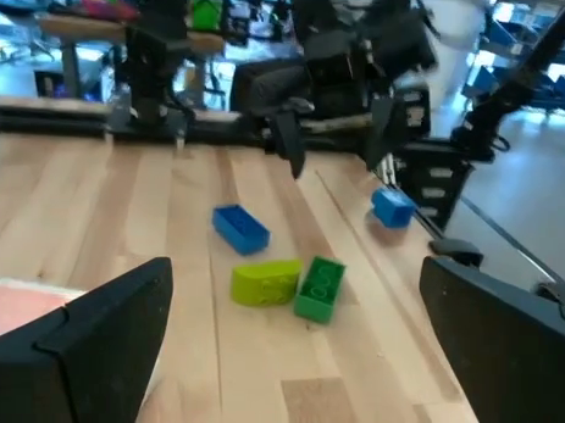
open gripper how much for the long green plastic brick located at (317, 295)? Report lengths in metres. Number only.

0.031

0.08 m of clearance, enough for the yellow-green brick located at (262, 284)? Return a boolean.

True

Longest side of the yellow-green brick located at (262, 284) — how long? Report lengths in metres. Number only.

0.058

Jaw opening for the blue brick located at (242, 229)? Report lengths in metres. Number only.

0.037

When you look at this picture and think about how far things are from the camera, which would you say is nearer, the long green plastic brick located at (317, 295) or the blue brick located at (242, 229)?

long green plastic brick

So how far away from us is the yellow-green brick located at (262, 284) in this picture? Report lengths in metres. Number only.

0.333

